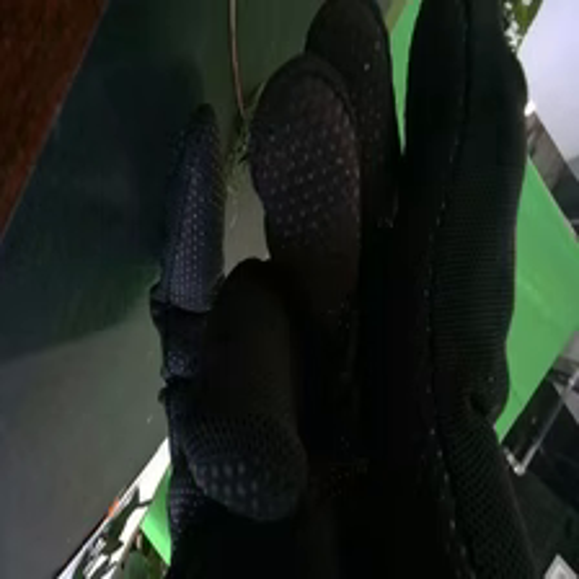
Operator: Give me the depth of the spot at (557, 306). In meters, please. Roughly is fine. Number only.
Robot: 1.3
Operator: What's the camera's distance to the spot at (554, 303)? In meters, please. Roughly is fine. Number only.
Robot: 1.3
Operator: Find the distance between the spot at (562, 272) and the camera. In meters, please. Roughly is fine. Number only.
Robot: 1.2
Operator: Does the gap between the lens and the spot at (541, 311) exceed 2.8 metres?
Robot: no
